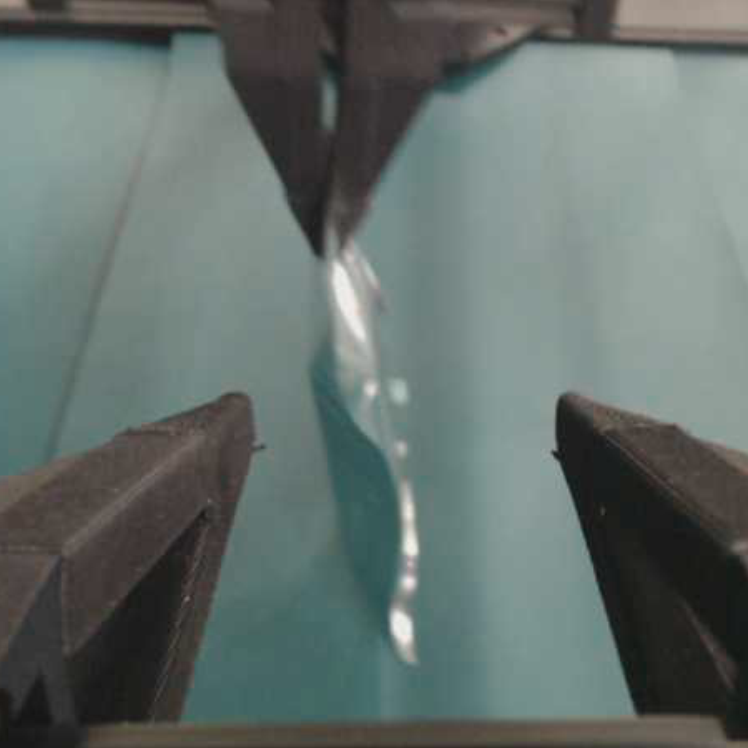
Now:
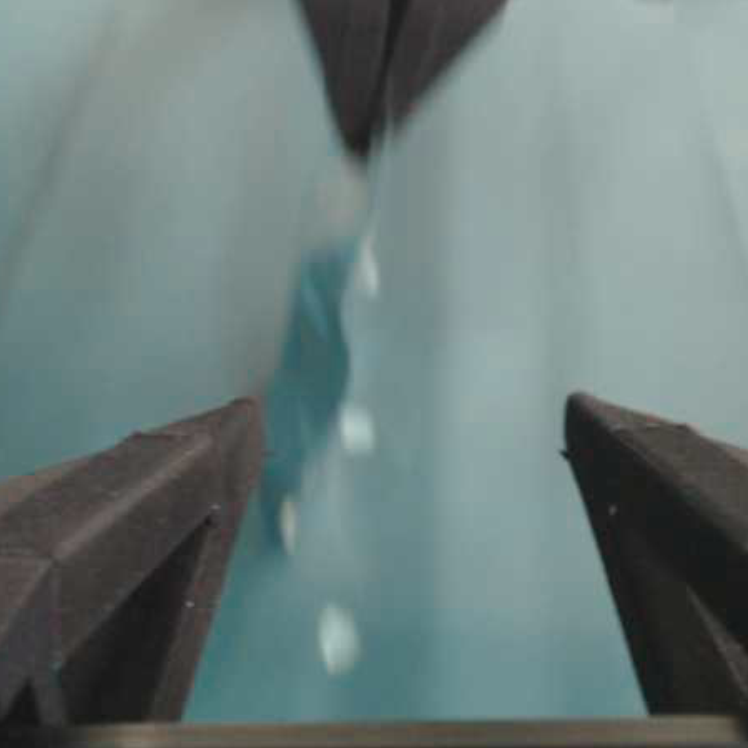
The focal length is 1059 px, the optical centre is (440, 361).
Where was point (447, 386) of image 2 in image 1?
[474, 482]
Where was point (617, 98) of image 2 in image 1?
[625, 180]
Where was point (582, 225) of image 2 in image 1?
[598, 309]
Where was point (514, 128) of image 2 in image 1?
[526, 219]
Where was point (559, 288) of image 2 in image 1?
[578, 374]
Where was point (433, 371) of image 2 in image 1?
[459, 468]
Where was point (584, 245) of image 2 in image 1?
[601, 329]
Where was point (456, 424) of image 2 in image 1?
[485, 519]
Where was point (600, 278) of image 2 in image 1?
[619, 361]
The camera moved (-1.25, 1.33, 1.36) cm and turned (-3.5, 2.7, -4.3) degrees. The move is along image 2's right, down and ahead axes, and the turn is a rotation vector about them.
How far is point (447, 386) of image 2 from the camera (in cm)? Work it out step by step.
Match in image 1: (474, 482)
Lens distortion: small
Corrected for the turn = (474, 482) rotated by (3.5, -2.7, 4.3) degrees = (417, 417)
Disparity in y = 417 - 386 = 31 px
Pixels from centre = 417 - 361 = 56 px
Depth = (focal length · move down - pixels from centre · move ahead) / disparity = (1059 · 1.33 - 56 · 1.36) / 31 = (1408.47 - 76.16) / 31 = 1332.31 / 31 = 43.0 cm
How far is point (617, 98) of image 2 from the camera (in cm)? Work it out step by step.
Match in image 1: (625, 180)
Lens distortion: small
Corrected for the turn = (625, 180) rotated by (3.5, -2.7, 4.3) degrees = (591, 127)
Disparity in y = 127 - 98 = 29 px
Pixels from centre = 127 - 361 = -234 px
Depth = (focal length · move down - pixels from centre · move ahead) / disparity = (1059 · 1.33 - (-234) · 1.36) / 29 = (1408.47 - (-318.24)) / 29 = 1726.71 / 29 = 59.5 cm
